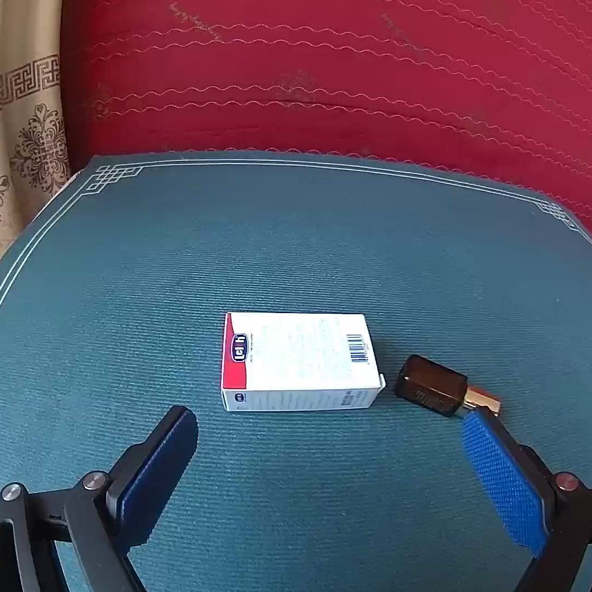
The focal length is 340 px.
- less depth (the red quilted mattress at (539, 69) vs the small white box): the small white box
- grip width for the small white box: 5 cm
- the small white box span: 7 cm
